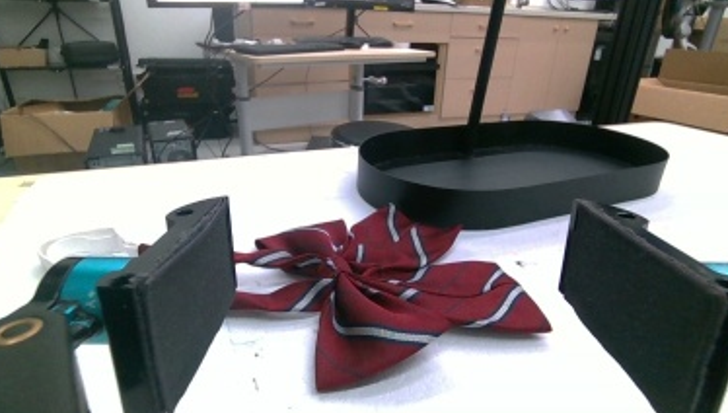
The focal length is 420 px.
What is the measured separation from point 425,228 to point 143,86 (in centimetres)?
267.6

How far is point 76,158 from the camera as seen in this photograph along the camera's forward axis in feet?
6.90

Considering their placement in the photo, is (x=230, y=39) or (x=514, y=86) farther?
(x=514, y=86)

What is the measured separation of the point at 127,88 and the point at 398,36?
168.5 centimetres

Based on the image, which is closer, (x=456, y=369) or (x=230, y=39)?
(x=456, y=369)

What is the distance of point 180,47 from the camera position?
277.5 centimetres

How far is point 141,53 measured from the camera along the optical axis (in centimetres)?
270.2

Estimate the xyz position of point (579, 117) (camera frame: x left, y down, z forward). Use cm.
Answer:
(-182.0, -75.1, 358.4)

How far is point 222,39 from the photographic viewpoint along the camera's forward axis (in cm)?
165.6

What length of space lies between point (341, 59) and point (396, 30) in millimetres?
1332

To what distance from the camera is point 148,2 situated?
1.39 meters

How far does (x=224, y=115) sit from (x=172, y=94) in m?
0.33

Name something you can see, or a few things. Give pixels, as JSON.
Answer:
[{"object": "bow tie", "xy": [386, 287]}]

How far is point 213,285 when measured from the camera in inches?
3.46

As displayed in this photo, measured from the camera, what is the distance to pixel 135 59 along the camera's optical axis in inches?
106.39

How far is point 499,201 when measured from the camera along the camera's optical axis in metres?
0.29

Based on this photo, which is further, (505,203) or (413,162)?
(413,162)

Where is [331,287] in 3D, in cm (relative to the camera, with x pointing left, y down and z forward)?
(1.6, 4.0, 21.2)
